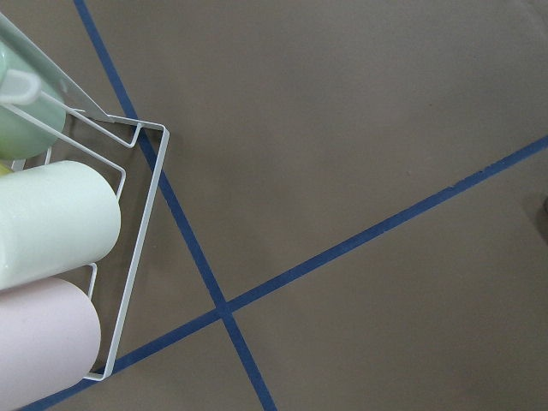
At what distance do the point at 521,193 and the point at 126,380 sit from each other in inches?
15.29

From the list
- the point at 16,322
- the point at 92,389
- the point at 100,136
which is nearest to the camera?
the point at 16,322

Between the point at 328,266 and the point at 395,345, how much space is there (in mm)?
87

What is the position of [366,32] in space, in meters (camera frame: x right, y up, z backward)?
(0.091, 0.174, -0.396)

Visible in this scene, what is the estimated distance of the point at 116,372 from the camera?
343 mm

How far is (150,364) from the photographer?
344mm

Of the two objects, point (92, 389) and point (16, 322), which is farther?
point (92, 389)

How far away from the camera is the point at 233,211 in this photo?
0.366 metres

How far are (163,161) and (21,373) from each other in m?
0.214

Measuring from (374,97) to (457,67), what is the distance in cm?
8.7

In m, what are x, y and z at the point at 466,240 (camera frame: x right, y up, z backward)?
(0.172, -0.029, -0.357)

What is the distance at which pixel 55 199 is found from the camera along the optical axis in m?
0.238

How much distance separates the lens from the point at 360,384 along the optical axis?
13.26 inches

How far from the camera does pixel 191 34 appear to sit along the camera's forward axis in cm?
40.0

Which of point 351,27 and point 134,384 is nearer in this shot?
point 134,384

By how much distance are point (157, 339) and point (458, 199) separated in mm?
297

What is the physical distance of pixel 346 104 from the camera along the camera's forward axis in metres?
0.382

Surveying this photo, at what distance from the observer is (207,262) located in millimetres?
359

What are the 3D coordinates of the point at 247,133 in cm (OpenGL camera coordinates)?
(-2.5, 7.1, -38.0)

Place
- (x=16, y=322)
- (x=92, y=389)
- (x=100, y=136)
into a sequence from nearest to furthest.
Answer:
1. (x=16, y=322)
2. (x=92, y=389)
3. (x=100, y=136)

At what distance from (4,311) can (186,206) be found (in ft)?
0.574

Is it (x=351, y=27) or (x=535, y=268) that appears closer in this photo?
(x=535, y=268)

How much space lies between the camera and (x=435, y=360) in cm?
33.9
